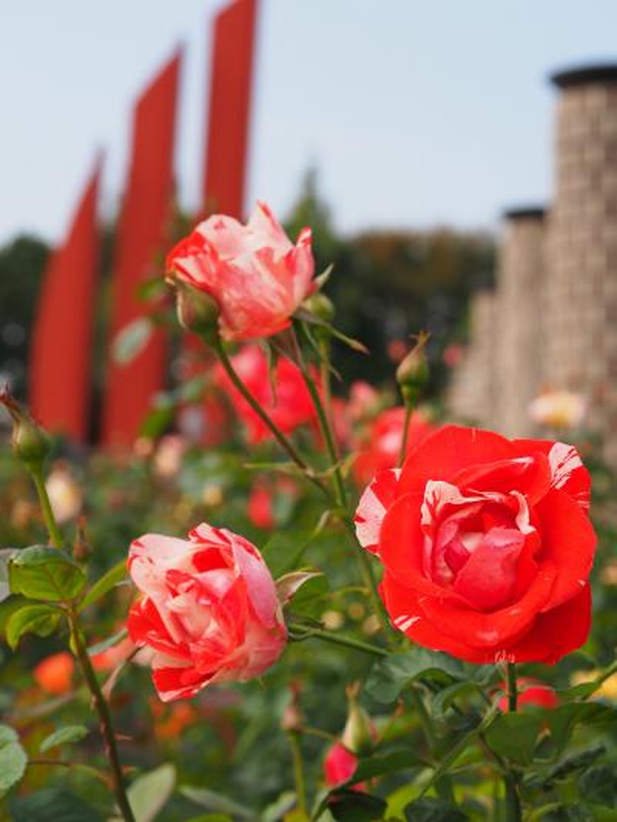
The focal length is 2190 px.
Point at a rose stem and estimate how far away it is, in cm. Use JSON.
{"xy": [343, 492], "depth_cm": 99.4}
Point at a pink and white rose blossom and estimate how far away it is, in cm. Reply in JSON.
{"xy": [204, 609], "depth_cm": 83.7}
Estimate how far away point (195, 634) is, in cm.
83.9
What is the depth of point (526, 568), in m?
0.802
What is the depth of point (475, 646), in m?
0.798
